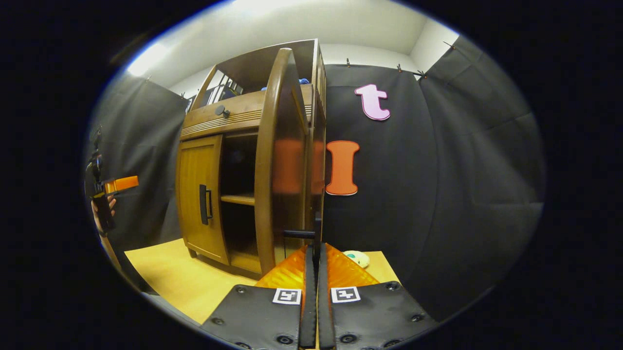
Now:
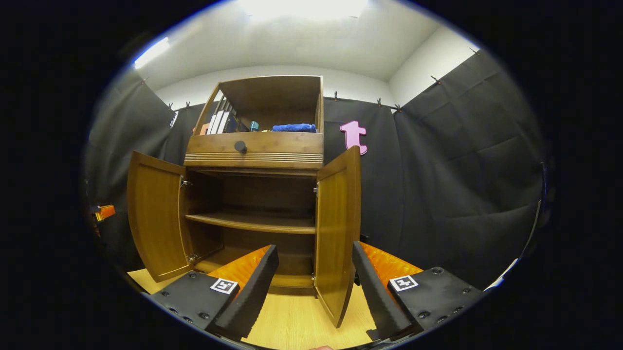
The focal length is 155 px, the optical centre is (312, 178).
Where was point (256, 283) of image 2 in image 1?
on the gripper
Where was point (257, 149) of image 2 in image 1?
[239, 111]
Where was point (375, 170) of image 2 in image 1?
[402, 139]
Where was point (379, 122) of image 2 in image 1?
[401, 87]
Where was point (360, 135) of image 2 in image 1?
[380, 98]
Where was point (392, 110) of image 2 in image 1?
[416, 76]
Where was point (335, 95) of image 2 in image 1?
[347, 62]
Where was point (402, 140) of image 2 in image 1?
[432, 106]
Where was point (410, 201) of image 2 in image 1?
[445, 181]
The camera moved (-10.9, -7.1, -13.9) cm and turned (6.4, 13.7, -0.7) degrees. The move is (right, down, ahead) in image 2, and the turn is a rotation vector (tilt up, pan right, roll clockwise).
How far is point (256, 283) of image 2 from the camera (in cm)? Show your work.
Match in image 1: it moves with the camera, so can't triangulate
Depth by eye ≈ 7.9 cm
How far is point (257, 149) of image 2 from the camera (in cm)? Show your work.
Match in image 1: (239, 111)
Lens distortion: too large to triangulate
Depth by eye ≈ 46.2 cm
